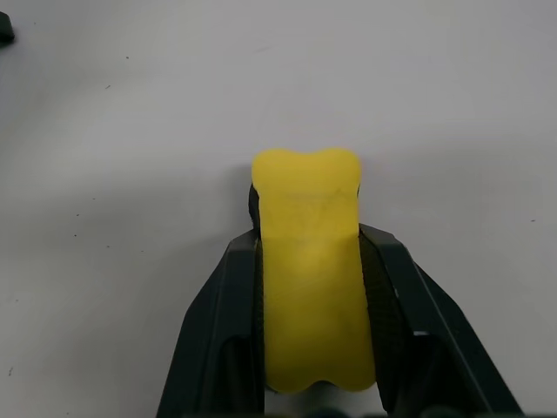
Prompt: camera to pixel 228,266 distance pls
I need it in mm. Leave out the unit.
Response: 74

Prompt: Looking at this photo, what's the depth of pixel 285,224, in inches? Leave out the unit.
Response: 3.5

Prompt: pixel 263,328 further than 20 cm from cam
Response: no

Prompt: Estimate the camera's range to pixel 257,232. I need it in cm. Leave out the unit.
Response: 9.3

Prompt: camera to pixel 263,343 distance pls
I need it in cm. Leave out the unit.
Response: 7.4

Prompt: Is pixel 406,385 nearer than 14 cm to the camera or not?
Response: yes

